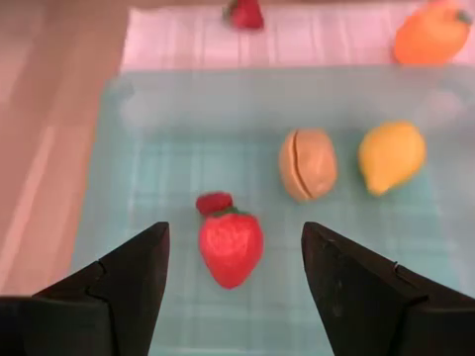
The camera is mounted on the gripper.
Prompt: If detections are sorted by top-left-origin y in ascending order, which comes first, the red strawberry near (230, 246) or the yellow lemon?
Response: The yellow lemon

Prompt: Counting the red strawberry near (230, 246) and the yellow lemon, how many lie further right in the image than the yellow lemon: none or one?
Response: None

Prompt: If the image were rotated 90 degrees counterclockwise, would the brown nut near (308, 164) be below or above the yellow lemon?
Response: Below

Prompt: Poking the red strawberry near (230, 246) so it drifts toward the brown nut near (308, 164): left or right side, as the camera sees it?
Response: Left

